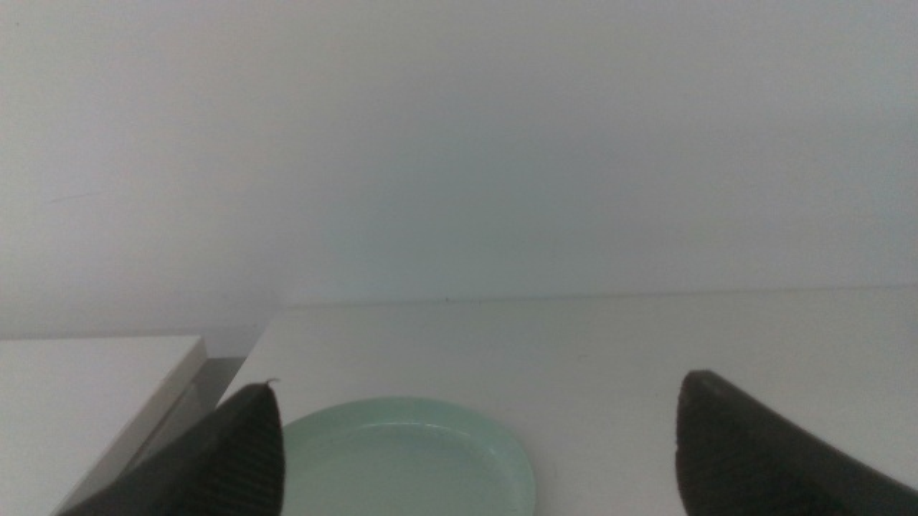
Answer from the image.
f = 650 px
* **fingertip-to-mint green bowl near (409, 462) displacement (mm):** 36 left, 207 down, 242 forward
